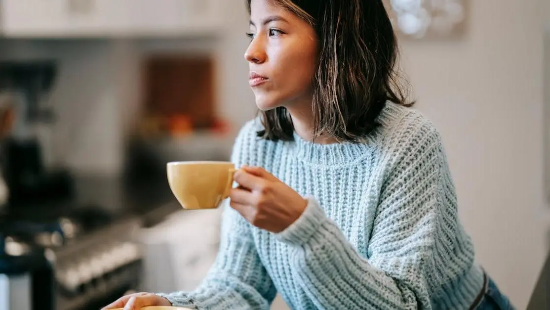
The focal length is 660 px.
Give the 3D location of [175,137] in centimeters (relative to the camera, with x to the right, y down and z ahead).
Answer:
(-54, -10, 359)

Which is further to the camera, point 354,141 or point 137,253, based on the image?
point 137,253

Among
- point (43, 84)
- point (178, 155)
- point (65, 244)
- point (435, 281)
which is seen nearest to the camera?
point (435, 281)

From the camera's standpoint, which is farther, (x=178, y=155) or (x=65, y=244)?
(x=178, y=155)

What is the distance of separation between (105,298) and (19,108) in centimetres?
125

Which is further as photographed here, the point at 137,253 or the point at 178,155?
the point at 178,155

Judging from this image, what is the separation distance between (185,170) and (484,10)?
2751mm

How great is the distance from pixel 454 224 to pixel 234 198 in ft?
1.39

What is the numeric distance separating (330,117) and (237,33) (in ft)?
8.72

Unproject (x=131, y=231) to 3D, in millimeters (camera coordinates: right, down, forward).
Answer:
(-525, 277, 2422)

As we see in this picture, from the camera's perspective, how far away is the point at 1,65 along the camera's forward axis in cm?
294

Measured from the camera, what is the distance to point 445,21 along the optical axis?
10.7 ft

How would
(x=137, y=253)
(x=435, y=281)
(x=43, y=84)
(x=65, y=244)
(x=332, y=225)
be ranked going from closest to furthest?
(x=332, y=225)
(x=435, y=281)
(x=65, y=244)
(x=137, y=253)
(x=43, y=84)

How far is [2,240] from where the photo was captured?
1.83 metres

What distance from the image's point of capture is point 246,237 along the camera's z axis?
1180 millimetres

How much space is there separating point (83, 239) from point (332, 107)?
1269mm

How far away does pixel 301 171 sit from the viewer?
3.78 feet

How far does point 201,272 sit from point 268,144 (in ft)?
4.32

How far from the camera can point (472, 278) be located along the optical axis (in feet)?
3.89

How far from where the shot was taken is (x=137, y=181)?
336 cm

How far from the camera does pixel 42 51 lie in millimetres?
3324

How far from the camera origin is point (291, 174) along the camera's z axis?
117 cm

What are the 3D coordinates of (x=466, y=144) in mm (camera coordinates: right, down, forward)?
(927, -50, 3219)
